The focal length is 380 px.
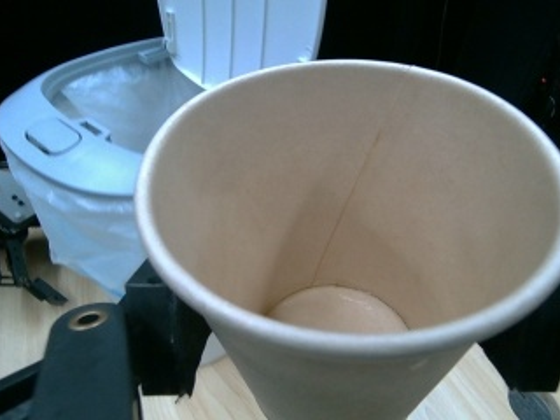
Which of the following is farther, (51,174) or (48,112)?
(48,112)

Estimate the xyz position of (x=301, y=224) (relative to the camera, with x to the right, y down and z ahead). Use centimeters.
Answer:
(0.8, 0.5, 13.6)

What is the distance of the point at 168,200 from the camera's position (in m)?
0.074

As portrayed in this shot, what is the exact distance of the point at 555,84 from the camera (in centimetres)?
160.3

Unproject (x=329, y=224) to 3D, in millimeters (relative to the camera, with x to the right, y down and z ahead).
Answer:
(18, 5, 139)

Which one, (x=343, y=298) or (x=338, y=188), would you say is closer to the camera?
(x=338, y=188)

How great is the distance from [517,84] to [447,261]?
5.485 feet

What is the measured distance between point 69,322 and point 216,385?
34.1 cm

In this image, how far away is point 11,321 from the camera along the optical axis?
41.6cm

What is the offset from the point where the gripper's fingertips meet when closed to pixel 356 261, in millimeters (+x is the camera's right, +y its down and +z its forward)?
(16, 14, 39)

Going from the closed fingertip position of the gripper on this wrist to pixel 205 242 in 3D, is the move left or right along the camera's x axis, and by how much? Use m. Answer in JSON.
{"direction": "left", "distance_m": 0.032}

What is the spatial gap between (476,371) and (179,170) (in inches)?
16.50

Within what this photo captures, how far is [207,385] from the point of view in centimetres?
37.1

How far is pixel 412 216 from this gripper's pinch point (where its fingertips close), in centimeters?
2.5

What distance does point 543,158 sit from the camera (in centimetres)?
6.6

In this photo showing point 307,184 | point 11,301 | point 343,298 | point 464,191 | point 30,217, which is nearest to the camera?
point 464,191

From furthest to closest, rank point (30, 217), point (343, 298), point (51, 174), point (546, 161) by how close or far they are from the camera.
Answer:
point (30, 217) → point (51, 174) → point (343, 298) → point (546, 161)

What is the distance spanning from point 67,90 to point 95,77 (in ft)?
0.086

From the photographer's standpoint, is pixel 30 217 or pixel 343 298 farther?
pixel 30 217

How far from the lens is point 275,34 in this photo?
0.275 m

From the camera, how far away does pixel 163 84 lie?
36.6cm

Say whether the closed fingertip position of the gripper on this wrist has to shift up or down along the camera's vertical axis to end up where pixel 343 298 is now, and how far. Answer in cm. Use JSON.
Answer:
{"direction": "down", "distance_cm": 3.0}

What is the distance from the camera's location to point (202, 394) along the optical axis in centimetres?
36.5

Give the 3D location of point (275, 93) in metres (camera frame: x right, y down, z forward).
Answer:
(-0.001, -0.028, 0.093)

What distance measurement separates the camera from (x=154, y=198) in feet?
0.221

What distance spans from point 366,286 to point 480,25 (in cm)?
166.0

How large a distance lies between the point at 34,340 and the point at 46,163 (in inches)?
10.71
